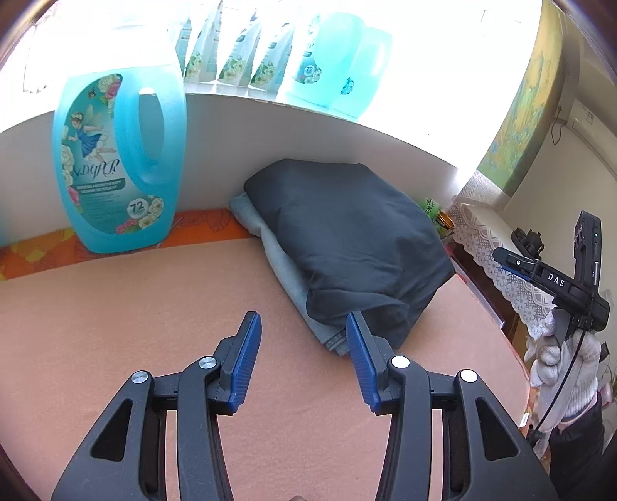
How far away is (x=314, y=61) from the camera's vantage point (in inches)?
14.14

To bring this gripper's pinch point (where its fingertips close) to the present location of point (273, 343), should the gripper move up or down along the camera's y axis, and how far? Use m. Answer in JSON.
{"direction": "down", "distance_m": 0.053}

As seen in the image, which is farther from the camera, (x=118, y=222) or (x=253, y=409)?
(x=118, y=222)

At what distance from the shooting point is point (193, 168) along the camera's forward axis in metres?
0.307

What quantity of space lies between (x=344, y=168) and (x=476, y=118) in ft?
1.982

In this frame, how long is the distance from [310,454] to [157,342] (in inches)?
6.58

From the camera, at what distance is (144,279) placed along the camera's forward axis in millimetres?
214

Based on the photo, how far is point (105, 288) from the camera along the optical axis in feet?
0.606

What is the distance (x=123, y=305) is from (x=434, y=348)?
386 mm

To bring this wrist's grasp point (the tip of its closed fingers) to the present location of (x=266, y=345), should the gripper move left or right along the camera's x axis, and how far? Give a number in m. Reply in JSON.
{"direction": "left", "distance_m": 0.037}

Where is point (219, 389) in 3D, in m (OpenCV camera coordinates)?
(-0.028, 0.045, 0.066)

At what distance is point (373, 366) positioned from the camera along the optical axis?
74mm

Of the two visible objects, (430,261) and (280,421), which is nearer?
(280,421)

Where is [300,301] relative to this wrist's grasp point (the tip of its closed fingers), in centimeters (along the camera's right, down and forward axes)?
(-0.4, 1.2, 10.5)

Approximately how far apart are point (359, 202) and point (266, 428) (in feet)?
0.951

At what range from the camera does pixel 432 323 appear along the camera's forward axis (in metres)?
0.318

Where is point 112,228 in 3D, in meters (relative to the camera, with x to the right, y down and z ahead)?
(-0.204, -0.027, 0.190)

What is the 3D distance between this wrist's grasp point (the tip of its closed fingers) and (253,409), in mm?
111

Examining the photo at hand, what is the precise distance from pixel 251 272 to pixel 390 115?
513 millimetres

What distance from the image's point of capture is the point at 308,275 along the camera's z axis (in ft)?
0.735

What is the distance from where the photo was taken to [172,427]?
0.127m

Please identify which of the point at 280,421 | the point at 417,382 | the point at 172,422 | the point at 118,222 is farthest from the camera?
the point at 118,222

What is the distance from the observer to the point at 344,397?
198mm

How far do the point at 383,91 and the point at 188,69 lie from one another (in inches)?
16.74

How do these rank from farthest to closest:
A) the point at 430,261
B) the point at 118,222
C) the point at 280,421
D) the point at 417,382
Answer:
the point at 430,261, the point at 118,222, the point at 280,421, the point at 417,382

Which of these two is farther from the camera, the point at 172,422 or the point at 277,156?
the point at 277,156

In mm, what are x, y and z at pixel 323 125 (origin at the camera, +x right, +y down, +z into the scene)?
(34, -226, 372)
